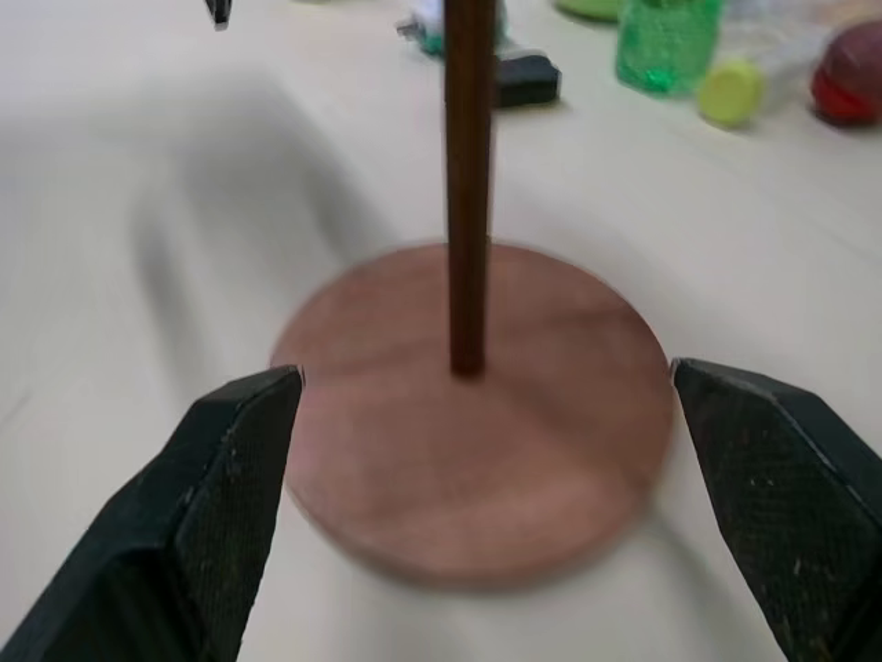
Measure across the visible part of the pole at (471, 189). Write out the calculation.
True size ≈ 1.1 cm
Edge pixels: (447, 189), (489, 189)
Apparent size = 489 - 447 = 42 px
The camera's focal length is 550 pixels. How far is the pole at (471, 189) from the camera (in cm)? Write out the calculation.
Depth = focal length * true size / apparent size = 550 * 1.1 / 42 = 14.4 cm
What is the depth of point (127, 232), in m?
0.26
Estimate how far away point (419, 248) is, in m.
0.23
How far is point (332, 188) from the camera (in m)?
0.28
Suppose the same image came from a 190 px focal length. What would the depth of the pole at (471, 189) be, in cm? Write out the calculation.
Depth = focal length * true size / apparent size = 190 * 1.1 / 42 = 5.0 cm
